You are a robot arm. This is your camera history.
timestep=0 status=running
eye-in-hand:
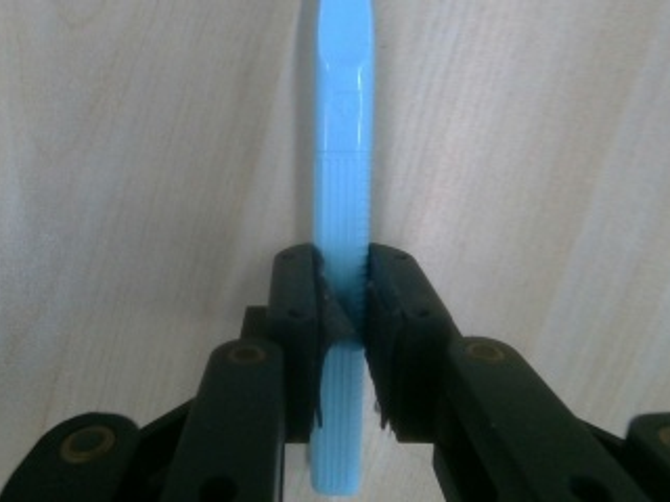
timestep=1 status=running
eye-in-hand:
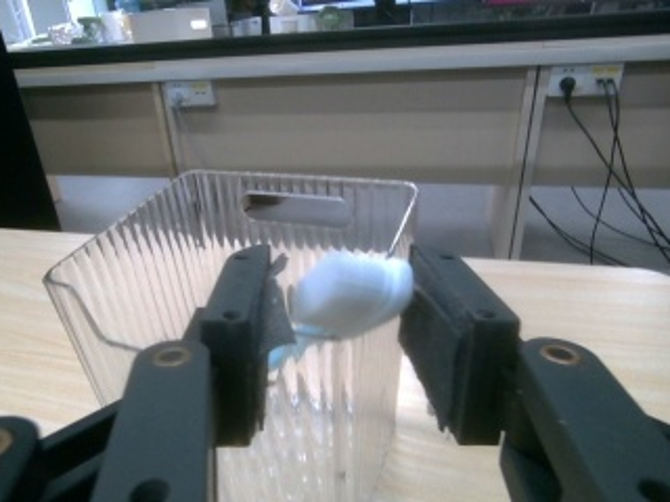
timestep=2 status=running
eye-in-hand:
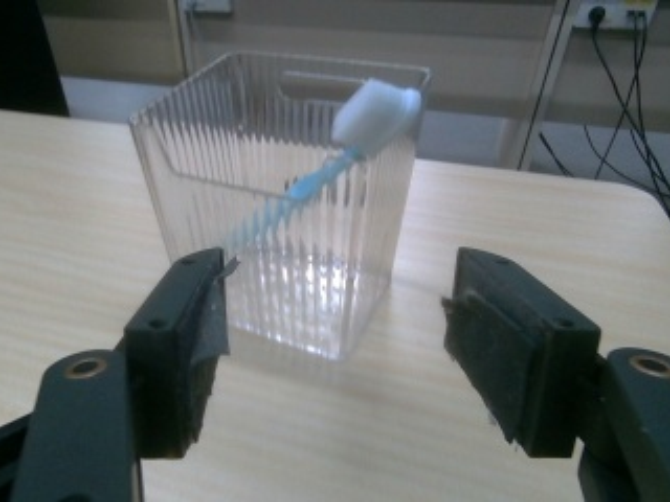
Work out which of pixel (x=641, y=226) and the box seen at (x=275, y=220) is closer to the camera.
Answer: The box seen at (x=275, y=220)
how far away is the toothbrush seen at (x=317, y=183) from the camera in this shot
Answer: Roughly 167 millimeters
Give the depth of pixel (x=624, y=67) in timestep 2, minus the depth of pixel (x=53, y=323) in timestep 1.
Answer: 976 millimeters
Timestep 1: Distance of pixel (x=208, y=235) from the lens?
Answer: Roughly 212 millimeters
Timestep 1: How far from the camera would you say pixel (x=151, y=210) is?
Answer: Roughly 185 millimeters
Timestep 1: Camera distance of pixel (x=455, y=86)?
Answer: Roughly 1283 millimeters
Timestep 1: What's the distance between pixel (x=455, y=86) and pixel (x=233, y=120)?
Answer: Roughly 659 millimeters
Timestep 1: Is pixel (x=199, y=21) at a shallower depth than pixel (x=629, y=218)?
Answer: Yes
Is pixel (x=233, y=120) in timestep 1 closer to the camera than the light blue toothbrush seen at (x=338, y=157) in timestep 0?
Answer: No
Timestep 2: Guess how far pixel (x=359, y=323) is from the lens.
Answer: Roughly 221 millimeters
